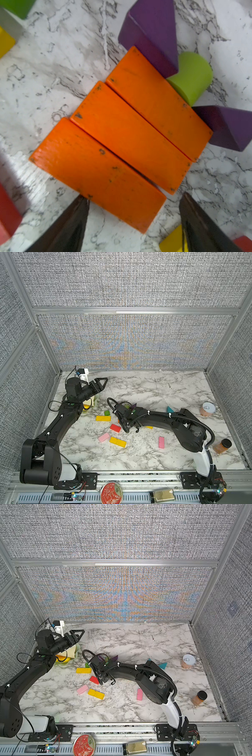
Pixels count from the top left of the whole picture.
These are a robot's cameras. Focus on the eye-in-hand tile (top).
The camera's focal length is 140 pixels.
> What side-to-side motion aligns the claw with the green stub seen at (191, 76)?
Right by 4.0 cm
> Camera frame question: should the TCP go up or down to point at the green stub seen at (191, 76)?
Up
> How far past the fingertips, in the pointing direction, is the green stub seen at (191, 76)?
4.4 cm
